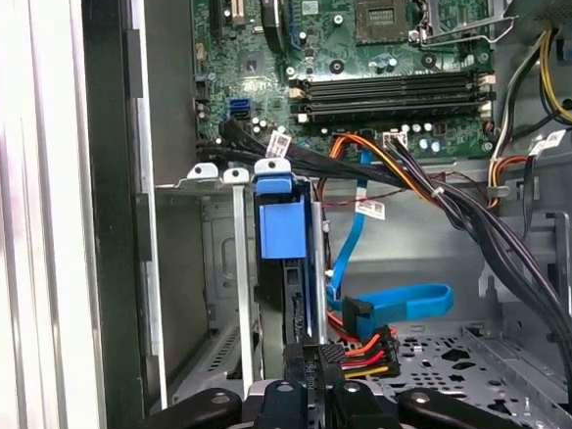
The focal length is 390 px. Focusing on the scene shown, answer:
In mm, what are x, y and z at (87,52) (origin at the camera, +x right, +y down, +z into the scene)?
(-91, -74, 176)

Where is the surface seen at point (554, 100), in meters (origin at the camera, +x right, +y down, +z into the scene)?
(0.198, -0.084, 0.282)

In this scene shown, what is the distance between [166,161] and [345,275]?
0.603ft

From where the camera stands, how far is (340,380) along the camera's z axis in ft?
0.41

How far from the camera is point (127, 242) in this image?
177 millimetres

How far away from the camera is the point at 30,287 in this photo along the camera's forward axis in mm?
368

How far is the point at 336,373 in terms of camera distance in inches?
5.19

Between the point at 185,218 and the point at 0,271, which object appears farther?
the point at 0,271

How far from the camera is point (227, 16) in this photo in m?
0.32

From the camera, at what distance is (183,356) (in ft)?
0.85

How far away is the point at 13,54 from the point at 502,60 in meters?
0.44

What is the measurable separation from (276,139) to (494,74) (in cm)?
18.3

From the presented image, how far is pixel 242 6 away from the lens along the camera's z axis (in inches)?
12.40

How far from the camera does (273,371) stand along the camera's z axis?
0.20 m

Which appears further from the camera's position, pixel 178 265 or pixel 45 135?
pixel 45 135

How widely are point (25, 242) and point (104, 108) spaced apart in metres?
0.26

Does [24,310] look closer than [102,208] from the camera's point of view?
No
